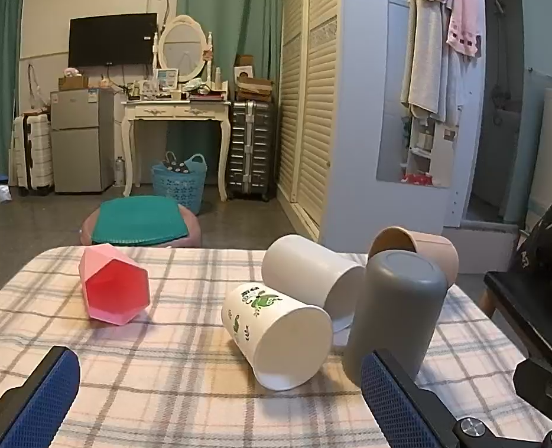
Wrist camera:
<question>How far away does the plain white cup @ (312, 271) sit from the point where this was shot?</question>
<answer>The camera is separated from the plain white cup @ (312, 271) by 33.7 cm.</answer>
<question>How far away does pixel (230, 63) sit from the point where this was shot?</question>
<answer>The camera is separated from pixel (230, 63) by 262.9 cm.</answer>
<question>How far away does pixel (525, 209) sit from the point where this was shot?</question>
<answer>The camera is separated from pixel (525, 209) by 167.8 cm.</answer>
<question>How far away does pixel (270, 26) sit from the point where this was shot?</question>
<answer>The camera is separated from pixel (270, 26) by 258.4 cm.</answer>
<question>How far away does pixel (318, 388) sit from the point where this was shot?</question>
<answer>The camera is separated from pixel (318, 388) by 26.8 cm.</answer>
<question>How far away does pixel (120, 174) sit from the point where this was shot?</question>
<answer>The camera is separated from pixel (120, 174) by 267.5 cm.</answer>
